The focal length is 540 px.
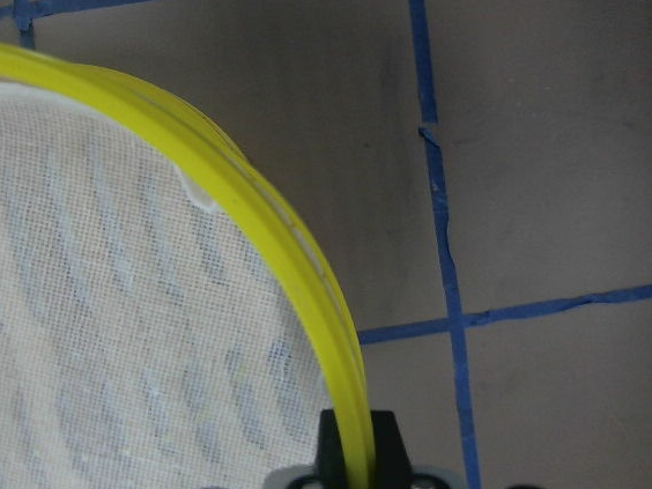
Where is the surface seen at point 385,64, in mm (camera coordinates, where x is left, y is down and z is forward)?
(-37, -113, 339)

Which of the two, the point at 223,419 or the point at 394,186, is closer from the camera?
the point at 223,419

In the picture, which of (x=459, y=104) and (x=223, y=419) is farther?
(x=459, y=104)

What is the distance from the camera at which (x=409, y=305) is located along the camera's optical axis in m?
0.362

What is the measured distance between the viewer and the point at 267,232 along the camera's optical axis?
132 mm

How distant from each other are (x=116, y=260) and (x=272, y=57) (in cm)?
17.1

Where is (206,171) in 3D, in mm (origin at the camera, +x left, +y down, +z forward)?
(29, -18, 132)

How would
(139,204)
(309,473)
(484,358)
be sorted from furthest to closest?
(484,358) → (139,204) → (309,473)

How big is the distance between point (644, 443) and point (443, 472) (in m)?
0.346

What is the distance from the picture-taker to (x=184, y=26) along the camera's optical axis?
32.9cm

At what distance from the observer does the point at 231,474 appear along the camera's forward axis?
0.758 ft

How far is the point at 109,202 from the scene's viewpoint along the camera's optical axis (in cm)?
22.7

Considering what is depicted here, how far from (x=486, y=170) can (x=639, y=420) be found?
0.212 meters

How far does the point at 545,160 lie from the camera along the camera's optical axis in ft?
1.157

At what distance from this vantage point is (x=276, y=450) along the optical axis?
8.96 inches

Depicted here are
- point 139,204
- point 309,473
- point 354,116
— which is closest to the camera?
point 309,473

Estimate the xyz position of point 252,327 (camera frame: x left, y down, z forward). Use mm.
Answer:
(31, 35, 226)

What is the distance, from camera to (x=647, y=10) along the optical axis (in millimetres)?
343

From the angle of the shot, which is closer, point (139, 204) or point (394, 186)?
point (139, 204)

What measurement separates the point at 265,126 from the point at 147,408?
18.5cm

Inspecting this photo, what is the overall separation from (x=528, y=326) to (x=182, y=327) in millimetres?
243

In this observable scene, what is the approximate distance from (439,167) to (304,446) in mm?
202

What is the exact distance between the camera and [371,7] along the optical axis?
33.4 cm
